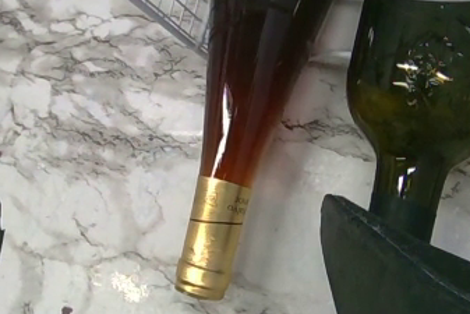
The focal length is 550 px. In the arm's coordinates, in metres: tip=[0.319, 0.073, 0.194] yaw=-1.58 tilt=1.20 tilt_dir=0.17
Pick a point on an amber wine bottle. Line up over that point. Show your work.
Amber wine bottle: at (267, 20)
Going straight down, the gripper lands at: (310, 256)
Error right in the image ≈ 0.003 m
Error up in the image ≈ 0.112 m
Image right, in the arm's axes = (cos(yaw), sin(yaw)) = (cos(-1.58), sin(-1.58)) = (-0.009, -1.000)
Image up, in the arm's axes = (-sin(yaw), cos(yaw)) = (1.000, -0.009)
Move = error right × image right + error up × image up = 0.003 × (-0.009, -1.000) + 0.112 × (1.000, -0.009) = (0.112, -0.004) m
Target = tip + move = (0.319, 0.073) + (0.112, -0.004) = (0.431, 0.069) m
Length of the move = √(0.112² + (-0.004)²) = 0.112 m
Lined up to begin with (within 0.02 m)? 0.112 ≥ 0.02, so no
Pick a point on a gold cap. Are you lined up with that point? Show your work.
Gold cap: at (221, 201)
Going straight down, the gripper lands at: (310, 256)
Error right in the image ≈ -0.032 m
Error up in the image ≈ 0.027 m
Image right, in the arm's axes = (cos(yaw), sin(yaw)) = (cos(-1.58), sin(-1.58)) = (-0.009, -1.000)
Image up, in the arm's axes = (-sin(yaw), cos(yaw)) = (1.000, -0.009)
Move = error right × image right + error up × image up = -0.032 × (-0.009, -1.000) + 0.027 × (1.000, -0.009) = (0.027, 0.032) m
Target = tip + move = (0.319, 0.073) + (0.027, 0.032) = (0.346, 0.105) m
Length of the move = √(0.027² + 0.032²) = 0.042 m
Lined up (within 0.02 m)? 0.042 ≥ 0.02, so no
